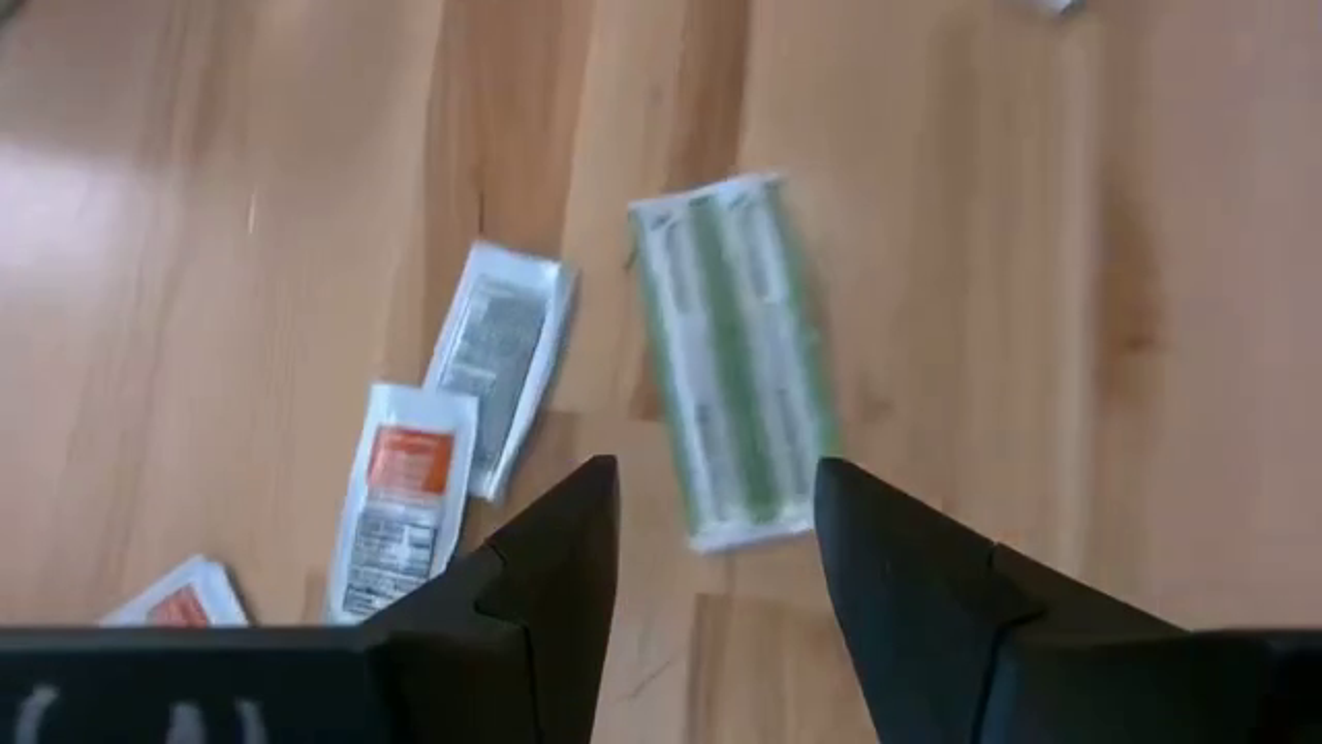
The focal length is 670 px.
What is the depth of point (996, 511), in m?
0.158
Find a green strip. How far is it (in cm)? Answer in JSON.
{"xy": [732, 344], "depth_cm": 16.9}
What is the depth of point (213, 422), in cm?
18.1
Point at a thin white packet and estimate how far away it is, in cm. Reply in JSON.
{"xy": [191, 600], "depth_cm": 17.3}
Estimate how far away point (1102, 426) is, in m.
0.158
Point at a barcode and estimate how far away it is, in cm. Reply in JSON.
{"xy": [393, 540], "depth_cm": 16.9}
